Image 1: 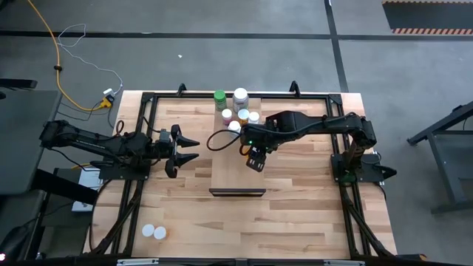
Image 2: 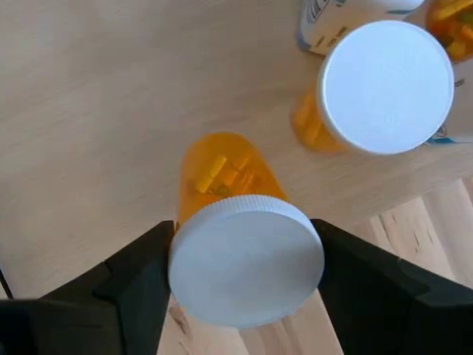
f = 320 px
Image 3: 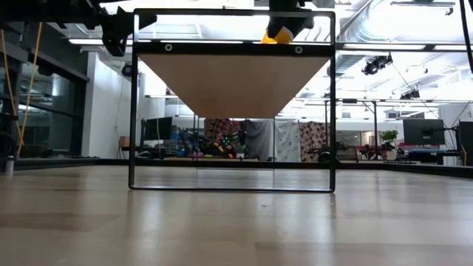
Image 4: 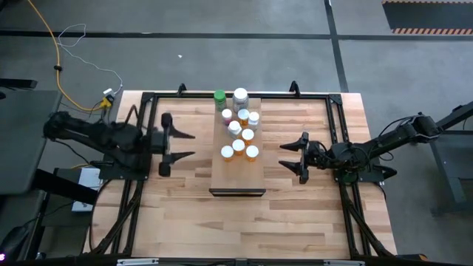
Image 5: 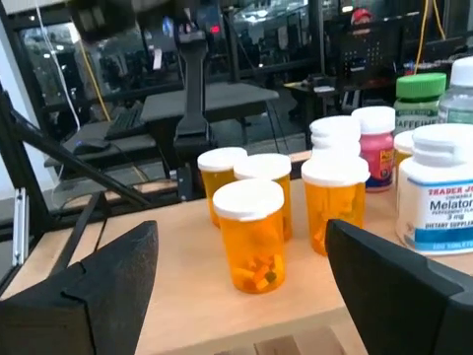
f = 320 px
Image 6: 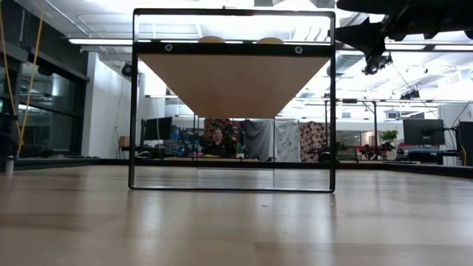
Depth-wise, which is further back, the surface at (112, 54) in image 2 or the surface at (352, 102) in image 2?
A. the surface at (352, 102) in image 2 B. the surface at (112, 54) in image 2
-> B
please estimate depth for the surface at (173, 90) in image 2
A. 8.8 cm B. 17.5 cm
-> B
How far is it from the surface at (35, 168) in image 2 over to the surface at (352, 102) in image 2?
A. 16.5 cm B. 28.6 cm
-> A
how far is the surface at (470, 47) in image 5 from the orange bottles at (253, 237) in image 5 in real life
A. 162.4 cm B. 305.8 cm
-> B
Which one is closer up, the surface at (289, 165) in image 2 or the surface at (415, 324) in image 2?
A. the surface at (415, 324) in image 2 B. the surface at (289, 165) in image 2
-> A
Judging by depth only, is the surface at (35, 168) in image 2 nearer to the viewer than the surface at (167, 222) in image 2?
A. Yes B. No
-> B
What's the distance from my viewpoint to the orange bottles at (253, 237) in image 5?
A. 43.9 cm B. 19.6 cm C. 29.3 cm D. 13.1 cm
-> B
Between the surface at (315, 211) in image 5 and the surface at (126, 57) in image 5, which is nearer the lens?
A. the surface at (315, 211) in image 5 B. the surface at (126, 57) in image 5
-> A
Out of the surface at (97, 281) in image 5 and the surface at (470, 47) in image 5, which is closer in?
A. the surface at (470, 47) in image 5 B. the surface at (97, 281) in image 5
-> B
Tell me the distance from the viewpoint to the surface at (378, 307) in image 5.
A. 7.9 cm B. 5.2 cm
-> A
